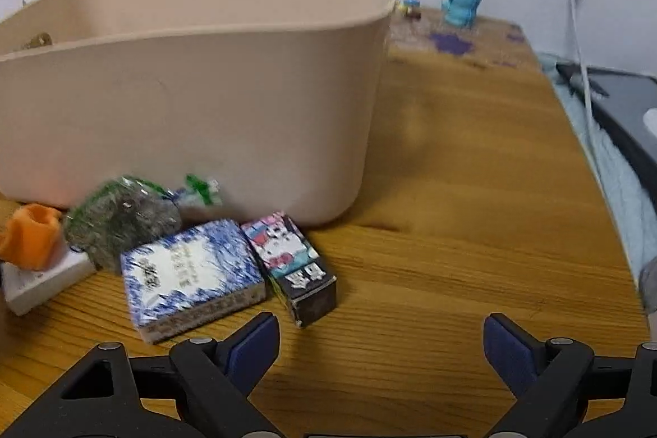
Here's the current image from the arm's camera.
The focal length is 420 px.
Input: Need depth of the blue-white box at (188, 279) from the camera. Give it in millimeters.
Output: 174
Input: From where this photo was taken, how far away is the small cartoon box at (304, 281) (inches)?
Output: 7.0
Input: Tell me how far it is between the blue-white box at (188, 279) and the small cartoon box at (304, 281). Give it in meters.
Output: 0.054
